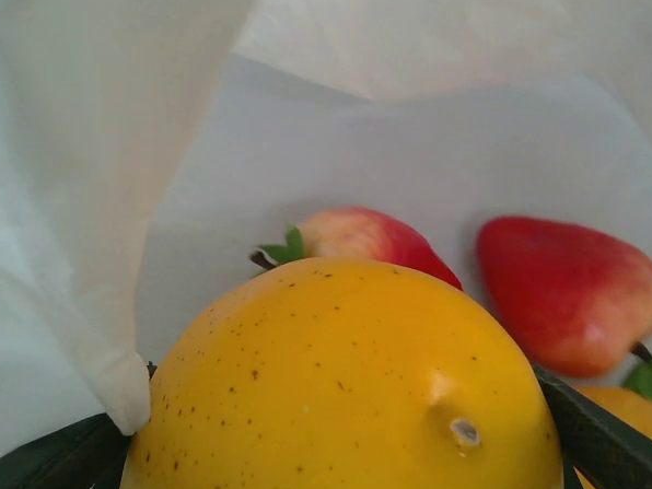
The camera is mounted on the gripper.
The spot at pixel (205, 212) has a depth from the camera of 20 cm.
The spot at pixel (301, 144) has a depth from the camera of 22 cm.
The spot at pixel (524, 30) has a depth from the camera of 26 cm.
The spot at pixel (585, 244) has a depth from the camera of 17 cm.
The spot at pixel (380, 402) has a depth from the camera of 6 cm.
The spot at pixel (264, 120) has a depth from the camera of 22 cm.
